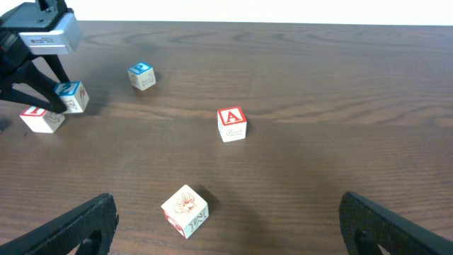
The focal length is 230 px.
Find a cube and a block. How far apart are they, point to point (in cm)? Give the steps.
Cube: pixel (140, 73), depth ≈ 35.1 cm
Block: pixel (186, 212), depth ≈ 20.1 cm
Gap across the image ≈ 18.3 cm
Depth gap = 35.1 - 20.1 = 15.0 cm
Distance = sqrt(gap across the image^2 + depth gap^2) = sqrt(18.3^2 + 15.0^2) = 23.7 cm
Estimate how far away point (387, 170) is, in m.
0.264
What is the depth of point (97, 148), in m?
0.288
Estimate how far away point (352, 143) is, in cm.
29.2
